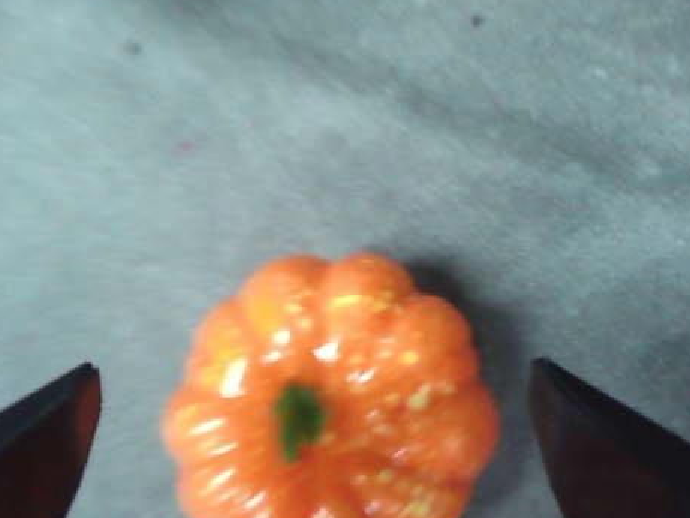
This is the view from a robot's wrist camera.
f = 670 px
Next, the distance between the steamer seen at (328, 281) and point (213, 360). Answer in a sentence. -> The camera can't see the steamer from here.
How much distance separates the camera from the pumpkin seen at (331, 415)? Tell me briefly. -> 15.7 cm or so.
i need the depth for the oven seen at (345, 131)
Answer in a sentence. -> I can't see the oven here.
